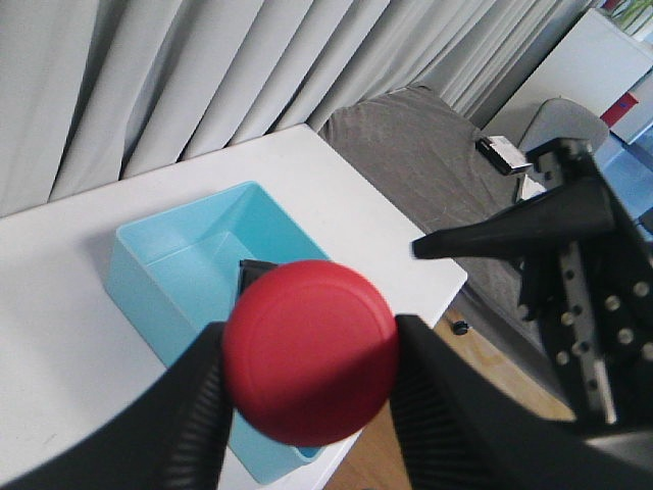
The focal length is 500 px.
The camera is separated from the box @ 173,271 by 0.660 meters.
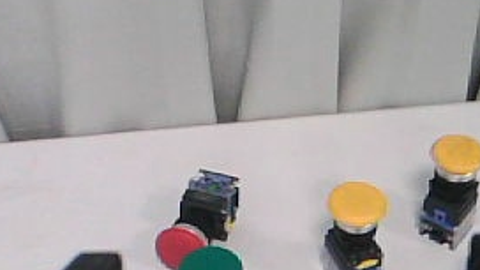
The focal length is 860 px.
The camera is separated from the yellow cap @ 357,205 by 0.557 meters.
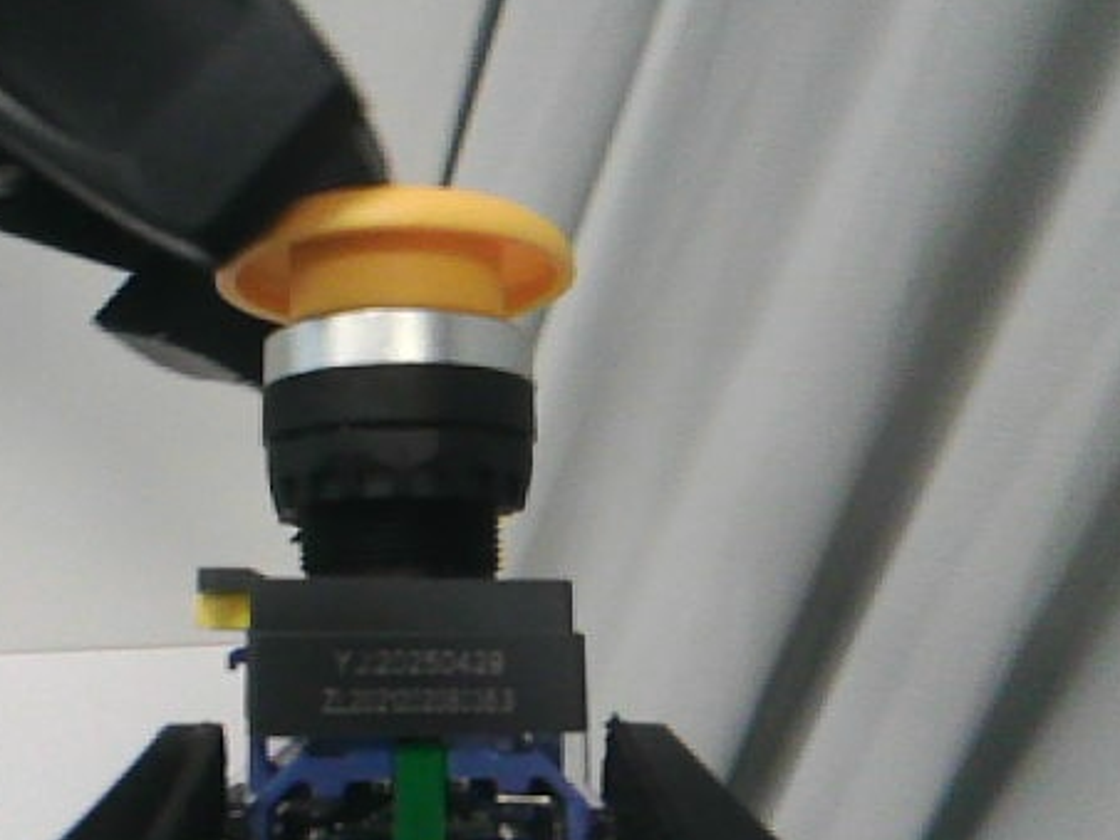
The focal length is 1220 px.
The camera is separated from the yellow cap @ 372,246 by 0.124 meters.
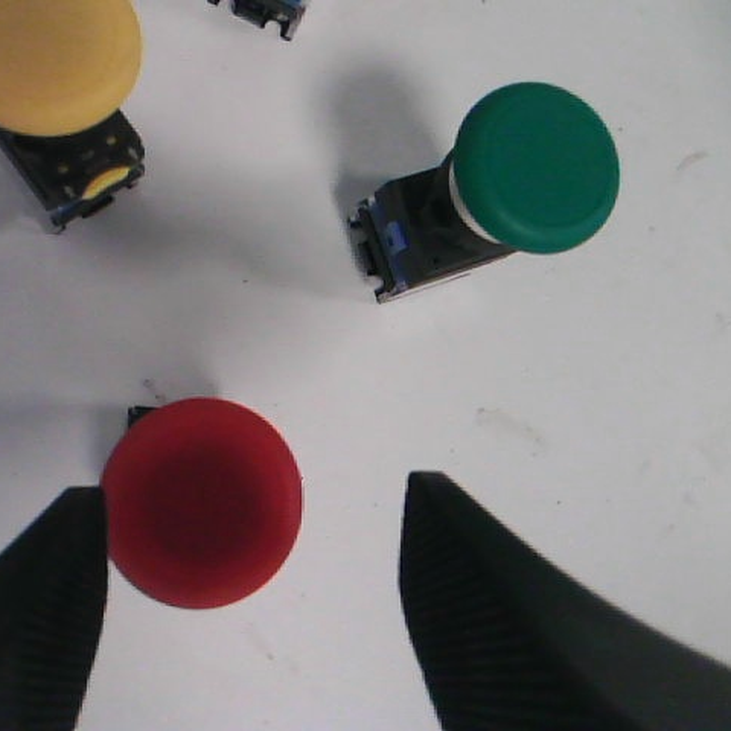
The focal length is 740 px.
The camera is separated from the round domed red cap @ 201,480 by 0.153 meters.
